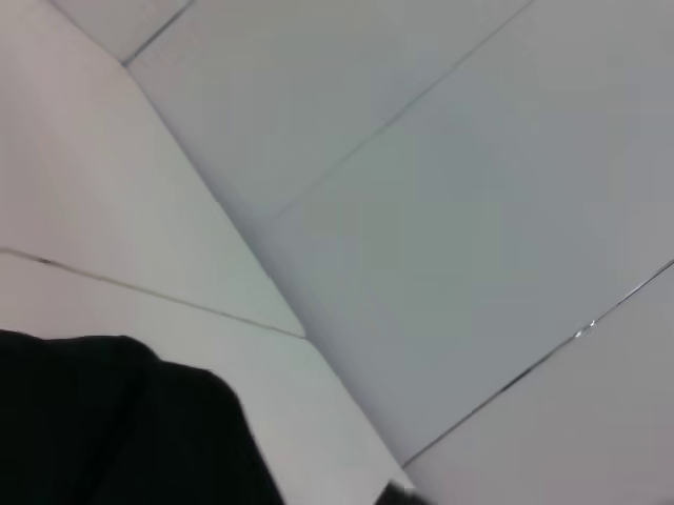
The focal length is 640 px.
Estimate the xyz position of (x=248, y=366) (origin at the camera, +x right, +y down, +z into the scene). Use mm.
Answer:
(-73, 100, 579)

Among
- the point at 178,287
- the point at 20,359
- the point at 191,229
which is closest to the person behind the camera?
the point at 20,359

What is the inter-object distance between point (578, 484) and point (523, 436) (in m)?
0.072

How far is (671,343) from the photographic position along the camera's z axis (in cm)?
69.2

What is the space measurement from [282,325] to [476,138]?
337mm

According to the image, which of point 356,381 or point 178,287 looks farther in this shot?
point 356,381

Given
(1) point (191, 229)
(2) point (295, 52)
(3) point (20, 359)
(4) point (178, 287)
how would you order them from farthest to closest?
(2) point (295, 52) → (1) point (191, 229) → (4) point (178, 287) → (3) point (20, 359)

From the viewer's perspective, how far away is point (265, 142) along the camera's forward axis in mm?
921

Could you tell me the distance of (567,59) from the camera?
783 millimetres

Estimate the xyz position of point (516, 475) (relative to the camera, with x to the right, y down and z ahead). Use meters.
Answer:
(0.209, 0.245, 0.723)

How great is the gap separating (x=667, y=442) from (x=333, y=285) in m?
0.418

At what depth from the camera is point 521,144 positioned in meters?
0.786

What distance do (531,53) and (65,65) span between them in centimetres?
56.6

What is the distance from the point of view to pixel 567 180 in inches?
29.93

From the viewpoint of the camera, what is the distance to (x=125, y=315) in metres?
0.462

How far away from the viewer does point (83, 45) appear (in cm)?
92.8

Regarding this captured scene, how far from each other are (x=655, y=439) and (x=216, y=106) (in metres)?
0.717

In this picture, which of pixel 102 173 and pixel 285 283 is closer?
pixel 102 173

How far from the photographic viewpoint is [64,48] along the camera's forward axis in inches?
32.52

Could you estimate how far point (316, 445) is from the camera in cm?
58.1

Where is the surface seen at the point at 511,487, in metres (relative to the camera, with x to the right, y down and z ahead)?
(0.203, 0.259, 0.723)

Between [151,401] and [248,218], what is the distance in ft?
1.839
